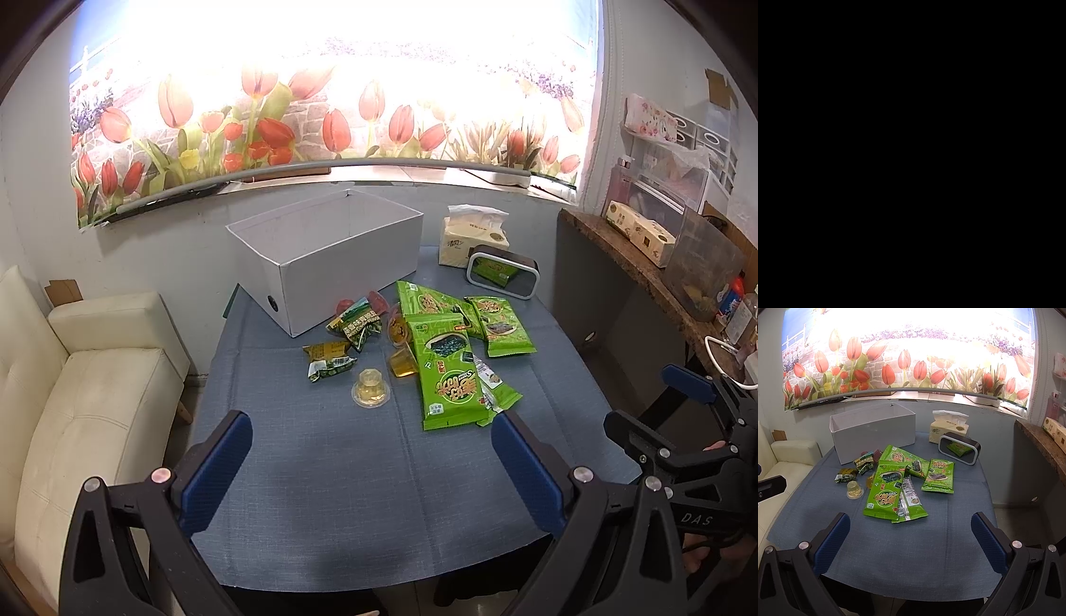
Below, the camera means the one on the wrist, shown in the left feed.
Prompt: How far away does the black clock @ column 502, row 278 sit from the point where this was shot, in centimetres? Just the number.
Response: 49.7

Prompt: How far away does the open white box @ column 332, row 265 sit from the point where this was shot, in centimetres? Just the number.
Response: 39.1

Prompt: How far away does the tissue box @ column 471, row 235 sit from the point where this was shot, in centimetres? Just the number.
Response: 52.8

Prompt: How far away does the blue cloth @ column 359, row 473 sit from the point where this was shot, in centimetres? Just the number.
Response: 27.2

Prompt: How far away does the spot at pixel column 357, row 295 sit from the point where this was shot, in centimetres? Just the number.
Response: 46.6

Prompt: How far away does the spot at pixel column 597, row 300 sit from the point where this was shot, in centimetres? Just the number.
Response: 96.9

